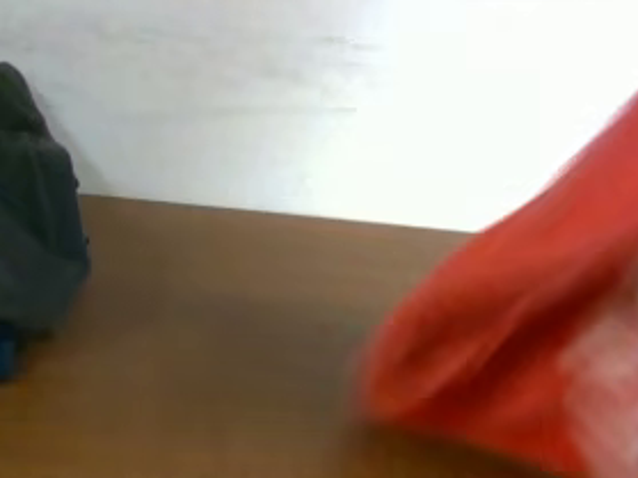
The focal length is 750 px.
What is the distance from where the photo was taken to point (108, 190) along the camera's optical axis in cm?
60.7

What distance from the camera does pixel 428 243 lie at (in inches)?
25.43

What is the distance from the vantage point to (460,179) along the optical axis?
2.183 ft

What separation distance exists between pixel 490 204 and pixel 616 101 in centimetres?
12.3

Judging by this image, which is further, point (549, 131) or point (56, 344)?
point (549, 131)

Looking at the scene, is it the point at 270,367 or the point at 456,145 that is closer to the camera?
the point at 270,367

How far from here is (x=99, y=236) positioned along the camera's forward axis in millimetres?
538

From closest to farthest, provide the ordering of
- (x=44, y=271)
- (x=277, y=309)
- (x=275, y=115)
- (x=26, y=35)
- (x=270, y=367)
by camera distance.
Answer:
(x=44, y=271) → (x=270, y=367) → (x=277, y=309) → (x=26, y=35) → (x=275, y=115)

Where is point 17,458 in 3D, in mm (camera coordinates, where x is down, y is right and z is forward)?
(102, -139, 319)

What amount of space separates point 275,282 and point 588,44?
0.313m

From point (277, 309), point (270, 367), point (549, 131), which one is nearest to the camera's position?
point (270, 367)

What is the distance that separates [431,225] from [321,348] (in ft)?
0.811

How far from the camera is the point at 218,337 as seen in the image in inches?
17.74

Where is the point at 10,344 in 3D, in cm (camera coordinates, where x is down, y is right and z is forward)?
(5.3, -15.7, 35.6)

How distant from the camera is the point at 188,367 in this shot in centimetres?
41.6

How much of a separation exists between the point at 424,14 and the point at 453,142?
10.8 cm

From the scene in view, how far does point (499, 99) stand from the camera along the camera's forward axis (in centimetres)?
64.1

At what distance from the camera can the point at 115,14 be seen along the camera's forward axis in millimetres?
548

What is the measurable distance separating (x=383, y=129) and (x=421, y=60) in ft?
0.194

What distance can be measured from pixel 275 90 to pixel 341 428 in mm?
299

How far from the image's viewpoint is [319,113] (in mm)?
614

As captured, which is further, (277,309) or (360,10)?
(360,10)

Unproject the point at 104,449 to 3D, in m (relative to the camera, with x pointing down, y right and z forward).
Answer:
(0.101, -0.103, 0.340)
